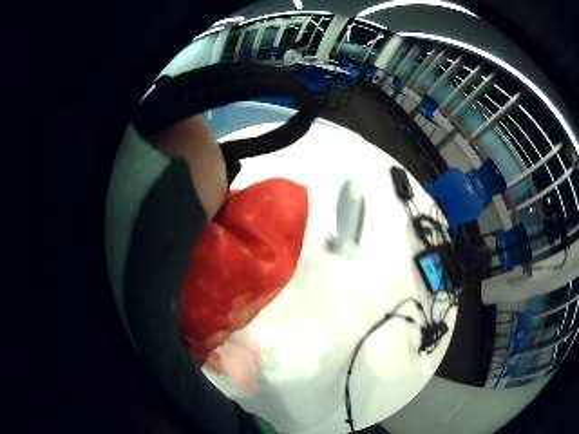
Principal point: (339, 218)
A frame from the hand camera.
### does the surface at (400,310) exceed 10 centimetres in distance from the camera
a) Yes
b) No
a

